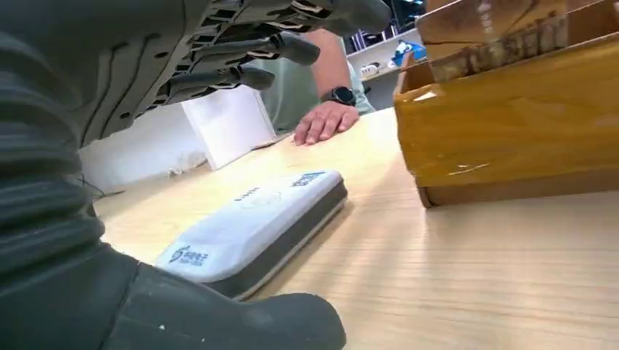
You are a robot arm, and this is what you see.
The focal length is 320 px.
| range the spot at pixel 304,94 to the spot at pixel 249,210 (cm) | 76 |
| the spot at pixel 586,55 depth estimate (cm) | 13 |
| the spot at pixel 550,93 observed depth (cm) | 14 |
